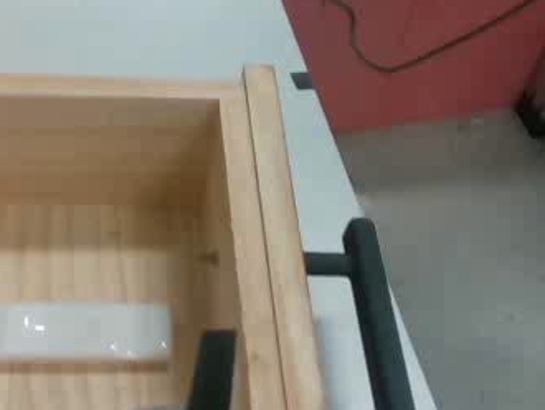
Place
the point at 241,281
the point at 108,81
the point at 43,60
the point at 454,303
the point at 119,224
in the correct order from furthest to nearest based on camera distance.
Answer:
the point at 454,303 → the point at 43,60 → the point at 119,224 → the point at 108,81 → the point at 241,281

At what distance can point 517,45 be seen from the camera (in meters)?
1.48

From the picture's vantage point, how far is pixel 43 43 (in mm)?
698

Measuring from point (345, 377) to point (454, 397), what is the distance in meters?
0.66

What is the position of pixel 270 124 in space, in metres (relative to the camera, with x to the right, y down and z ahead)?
(-0.001, -0.042, 0.519)

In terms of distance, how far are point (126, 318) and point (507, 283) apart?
0.86m

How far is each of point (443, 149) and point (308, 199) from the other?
861mm

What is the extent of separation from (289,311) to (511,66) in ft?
3.78

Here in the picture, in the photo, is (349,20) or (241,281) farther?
(349,20)

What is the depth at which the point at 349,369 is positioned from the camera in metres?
0.55

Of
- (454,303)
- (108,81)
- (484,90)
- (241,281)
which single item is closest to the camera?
(241,281)

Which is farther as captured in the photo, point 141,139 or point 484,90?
point 484,90

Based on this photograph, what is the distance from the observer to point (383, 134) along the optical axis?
1458 millimetres

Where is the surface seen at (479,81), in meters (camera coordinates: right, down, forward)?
(0.318, -0.189, 1.522)

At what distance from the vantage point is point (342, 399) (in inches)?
21.05

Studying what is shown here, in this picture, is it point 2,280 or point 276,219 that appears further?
point 2,280

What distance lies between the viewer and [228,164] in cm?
50.0

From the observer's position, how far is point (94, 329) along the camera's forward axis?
52.5 centimetres

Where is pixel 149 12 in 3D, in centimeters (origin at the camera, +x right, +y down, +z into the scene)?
(-9.1, -14.3, 73.7)

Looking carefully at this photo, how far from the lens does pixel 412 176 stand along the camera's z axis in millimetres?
1410

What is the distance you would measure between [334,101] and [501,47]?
262 mm

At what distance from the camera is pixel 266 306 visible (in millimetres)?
450

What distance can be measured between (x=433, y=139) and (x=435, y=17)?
0.18m
